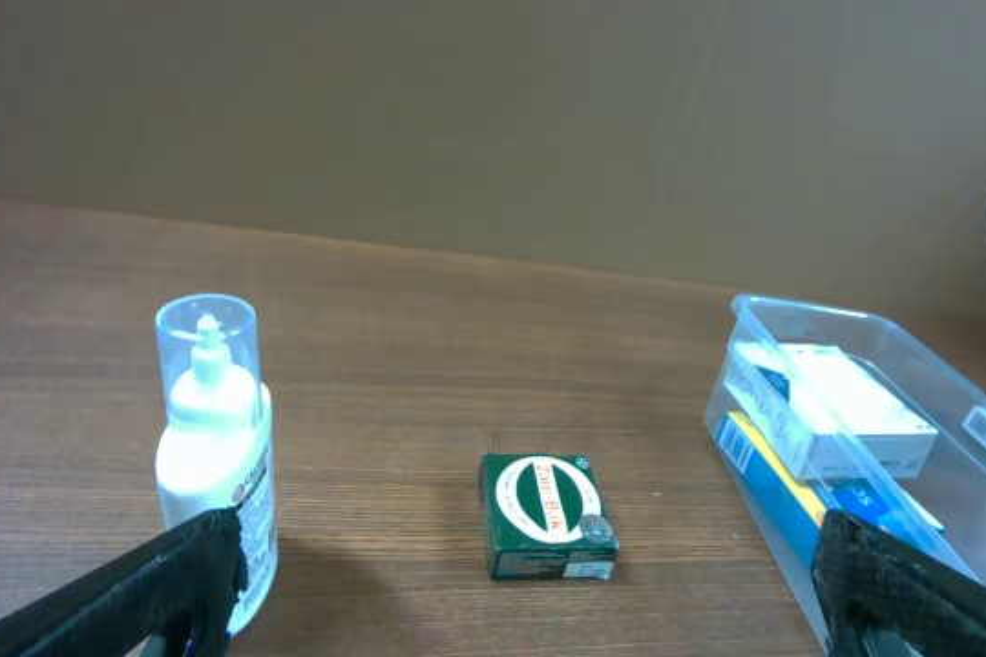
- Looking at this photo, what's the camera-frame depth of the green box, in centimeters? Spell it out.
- twenty-nine centimetres
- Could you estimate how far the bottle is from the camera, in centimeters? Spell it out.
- twenty centimetres
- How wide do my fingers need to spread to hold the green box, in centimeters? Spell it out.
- six centimetres
